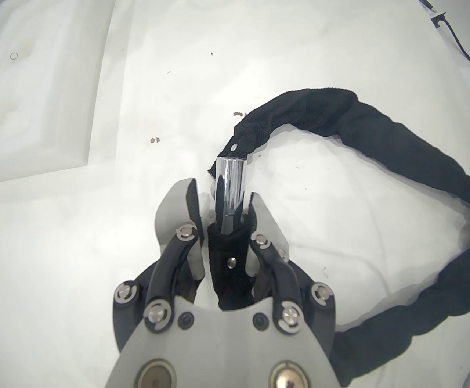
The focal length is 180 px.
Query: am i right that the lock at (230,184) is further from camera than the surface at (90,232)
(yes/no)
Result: no
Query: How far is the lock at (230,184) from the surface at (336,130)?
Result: roughly 8.8cm
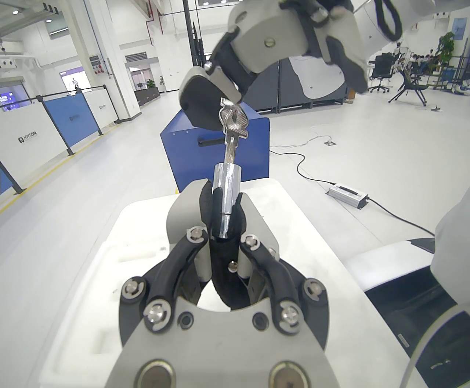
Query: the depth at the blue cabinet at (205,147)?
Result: roughly 67.1cm
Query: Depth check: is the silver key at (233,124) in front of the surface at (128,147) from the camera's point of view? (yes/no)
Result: yes
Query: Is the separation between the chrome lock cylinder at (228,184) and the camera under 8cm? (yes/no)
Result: no
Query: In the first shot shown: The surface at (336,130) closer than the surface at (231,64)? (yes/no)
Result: yes
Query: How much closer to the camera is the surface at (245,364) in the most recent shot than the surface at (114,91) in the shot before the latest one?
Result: 13.2cm
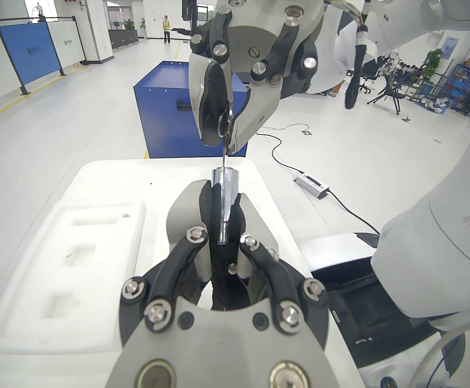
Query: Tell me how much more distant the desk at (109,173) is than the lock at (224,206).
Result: roughly 45.3cm
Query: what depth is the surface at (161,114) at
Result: roughly 60.4cm
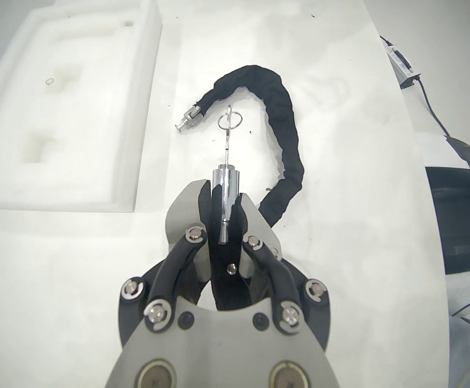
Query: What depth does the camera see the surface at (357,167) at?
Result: roughly 20.9cm
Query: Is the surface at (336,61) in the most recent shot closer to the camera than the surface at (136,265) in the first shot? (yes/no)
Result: no
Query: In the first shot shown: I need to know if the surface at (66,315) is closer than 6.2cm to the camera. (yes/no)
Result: no
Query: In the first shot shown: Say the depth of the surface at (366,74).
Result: roughly 14.2cm
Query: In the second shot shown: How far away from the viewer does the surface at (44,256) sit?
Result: roughly 131.7cm
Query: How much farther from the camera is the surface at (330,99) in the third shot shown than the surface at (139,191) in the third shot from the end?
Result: 190.3cm
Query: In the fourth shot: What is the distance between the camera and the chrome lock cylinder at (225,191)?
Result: roughly 11.2cm
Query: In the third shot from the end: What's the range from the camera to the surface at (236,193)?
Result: roughly 11.6cm
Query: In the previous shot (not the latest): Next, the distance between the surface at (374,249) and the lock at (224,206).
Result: roughly 90.7cm
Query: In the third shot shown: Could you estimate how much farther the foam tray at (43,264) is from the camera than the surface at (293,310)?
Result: roughly 24.4cm
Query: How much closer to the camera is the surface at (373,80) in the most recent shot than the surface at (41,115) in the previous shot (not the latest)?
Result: 193.1cm
